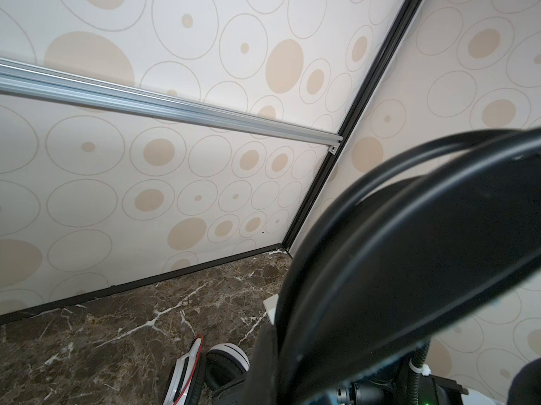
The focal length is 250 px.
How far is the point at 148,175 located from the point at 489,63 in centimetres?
79.2

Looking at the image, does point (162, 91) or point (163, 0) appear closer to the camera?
point (163, 0)

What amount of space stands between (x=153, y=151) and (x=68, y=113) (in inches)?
5.36

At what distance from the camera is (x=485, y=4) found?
1.768 ft

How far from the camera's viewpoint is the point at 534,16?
0.482 meters

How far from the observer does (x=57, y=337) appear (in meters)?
0.481

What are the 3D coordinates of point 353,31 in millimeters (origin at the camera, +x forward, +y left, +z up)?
(596, -208, 399)

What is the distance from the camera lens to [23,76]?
30.6 cm

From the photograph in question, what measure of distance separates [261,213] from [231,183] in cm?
19.3

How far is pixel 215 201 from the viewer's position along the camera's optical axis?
0.664m

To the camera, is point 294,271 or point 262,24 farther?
point 262,24

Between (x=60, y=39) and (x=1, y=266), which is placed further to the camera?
(x=1, y=266)

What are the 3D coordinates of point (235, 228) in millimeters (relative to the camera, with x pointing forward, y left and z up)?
(781, 108, -74)

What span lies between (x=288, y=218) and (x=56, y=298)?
666 millimetres

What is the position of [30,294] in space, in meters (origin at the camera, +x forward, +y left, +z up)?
(0.509, 0.467, -0.168)

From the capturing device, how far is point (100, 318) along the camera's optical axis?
20.87 inches

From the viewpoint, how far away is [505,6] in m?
0.514

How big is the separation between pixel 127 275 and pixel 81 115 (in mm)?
386

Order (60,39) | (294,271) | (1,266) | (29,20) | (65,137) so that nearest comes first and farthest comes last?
1. (294,271)
2. (29,20)
3. (60,39)
4. (65,137)
5. (1,266)

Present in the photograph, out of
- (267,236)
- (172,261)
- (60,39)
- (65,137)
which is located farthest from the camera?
(267,236)

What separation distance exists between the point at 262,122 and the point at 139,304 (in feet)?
1.566

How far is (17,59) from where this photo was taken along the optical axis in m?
0.317

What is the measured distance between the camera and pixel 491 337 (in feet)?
1.871
